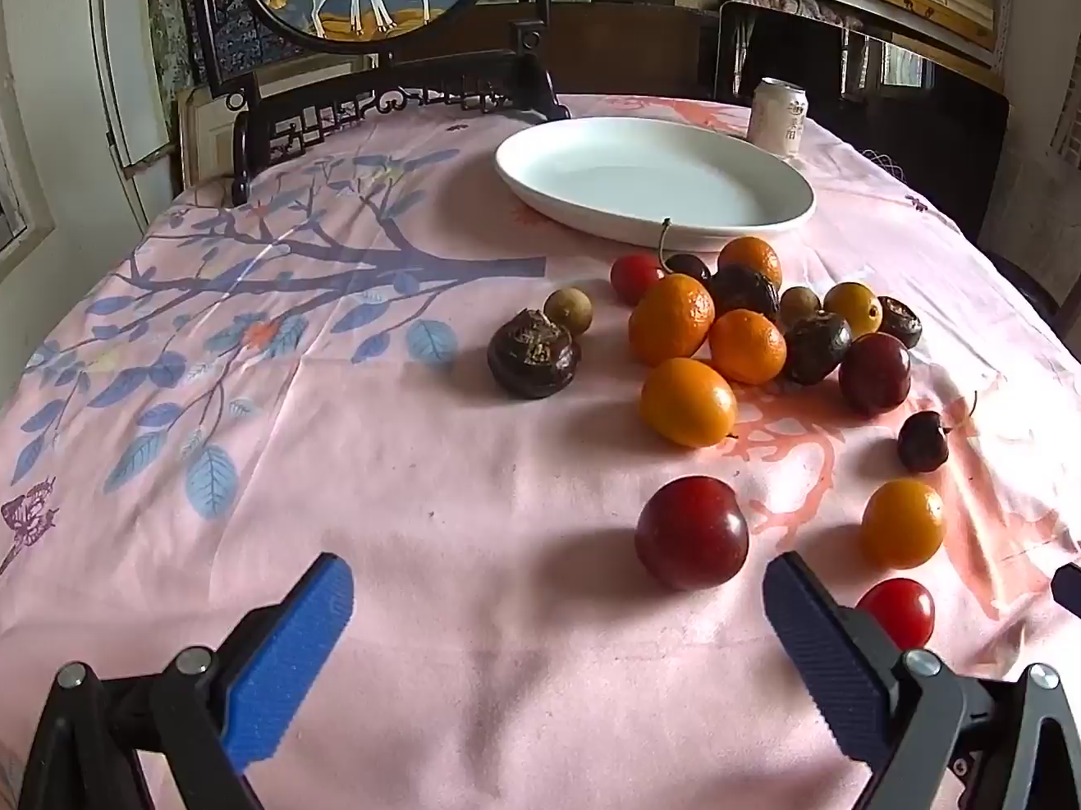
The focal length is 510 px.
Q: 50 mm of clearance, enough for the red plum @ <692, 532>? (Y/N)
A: Y
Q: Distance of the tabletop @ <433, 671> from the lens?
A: around 144 mm
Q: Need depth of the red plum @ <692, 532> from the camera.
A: around 149 mm
